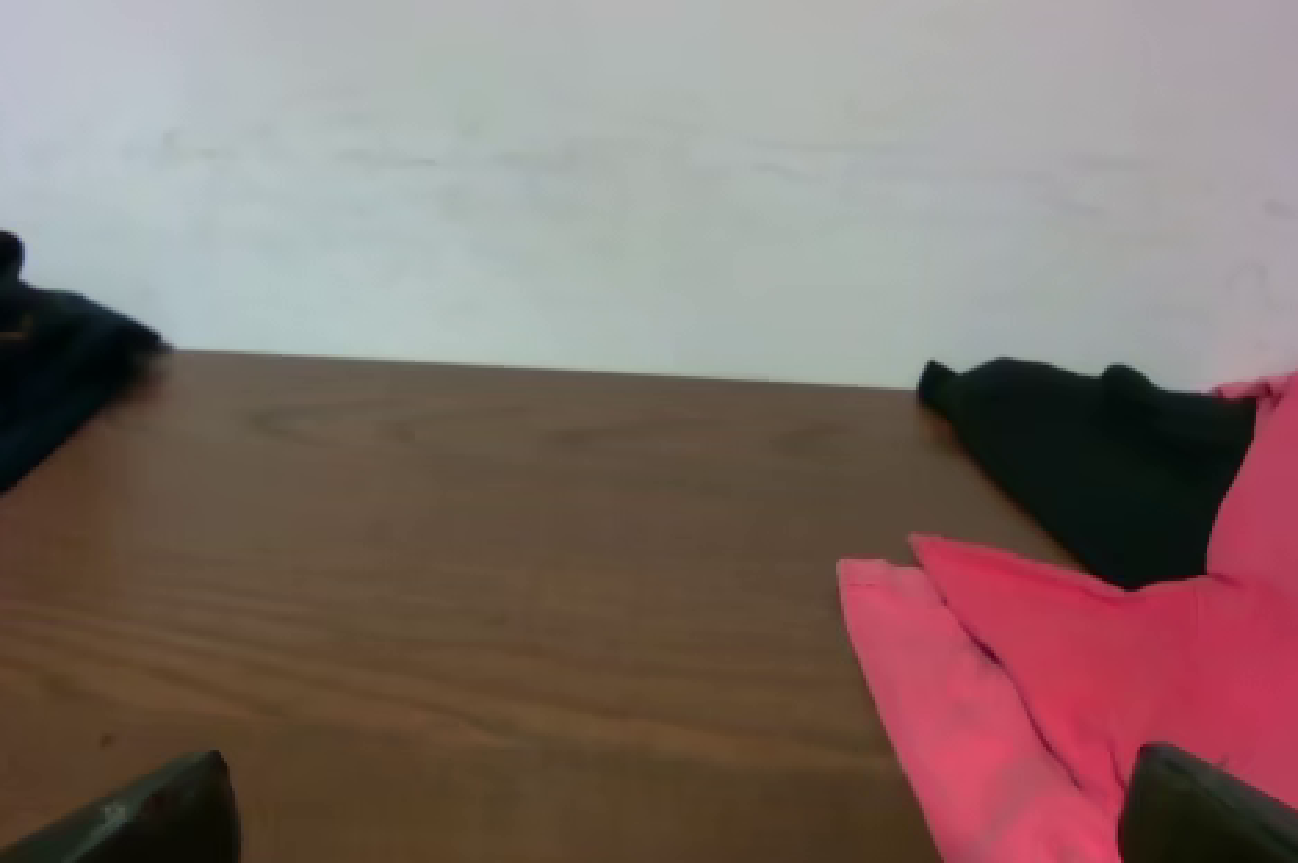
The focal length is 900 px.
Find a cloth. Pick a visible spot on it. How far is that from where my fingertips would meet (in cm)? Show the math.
Where the fingertips would meet: pixel (670, 823), depth ≈ 9.5 cm
Cloth: pixel (1108, 452), depth ≈ 49.7 cm
Forward = object depth - fingertip depth = 49.7 - 9.5 = 40.2 cm
Right of the fingertips ≈ 24.2 cm
Down from the fingertips ≈ -5.8 cm
Straight-line distance = sqrt(forward^2 + right^2 + down^2) = sqrt(40.2^2 + 24.2^2 + (-5.8)^2) = 47.3 cm
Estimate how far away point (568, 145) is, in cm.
55.4
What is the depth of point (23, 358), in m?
0.525
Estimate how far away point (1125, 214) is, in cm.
53.0
